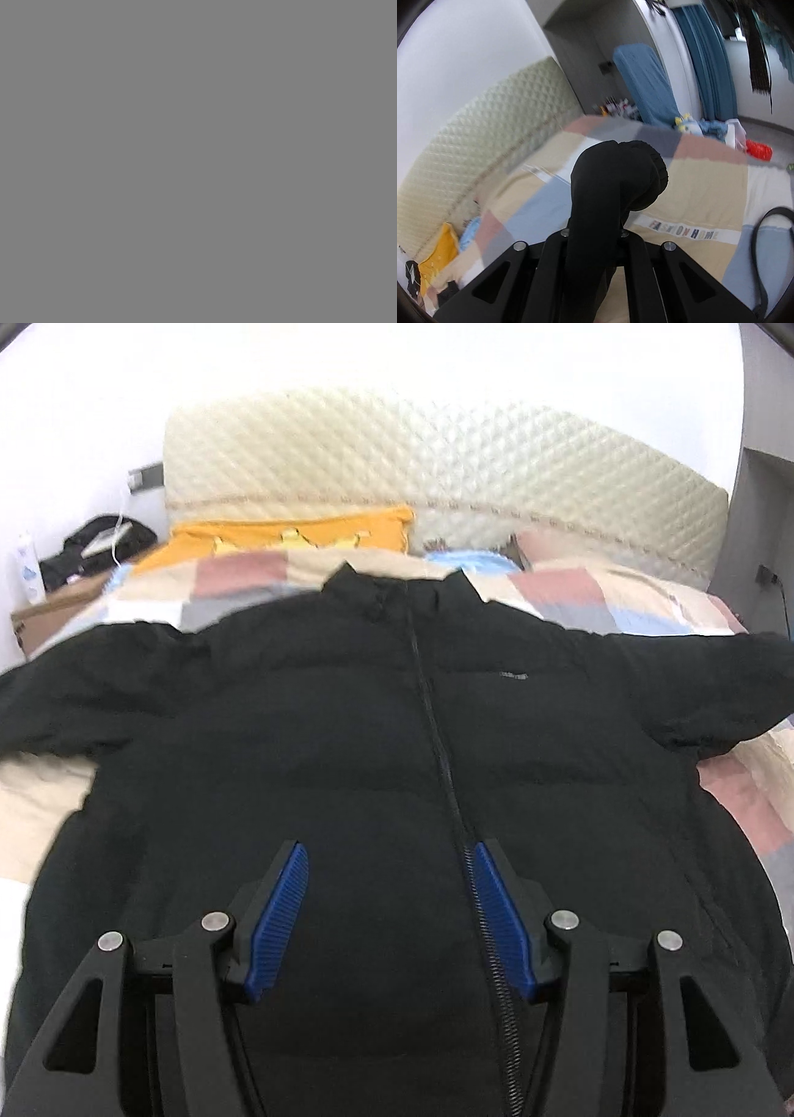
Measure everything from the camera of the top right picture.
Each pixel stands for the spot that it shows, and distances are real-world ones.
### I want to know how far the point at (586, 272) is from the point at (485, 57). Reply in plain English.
It's about 105.0 centimetres.

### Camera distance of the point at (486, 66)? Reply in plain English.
Roughly 58.1 centimetres.

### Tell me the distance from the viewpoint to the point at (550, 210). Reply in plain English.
Its depth is about 42.8 centimetres.

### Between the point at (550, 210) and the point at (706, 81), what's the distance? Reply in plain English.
Just about 158.2 centimetres.

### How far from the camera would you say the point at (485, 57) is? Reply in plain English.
The point at (485, 57) sits about 55.5 centimetres away.

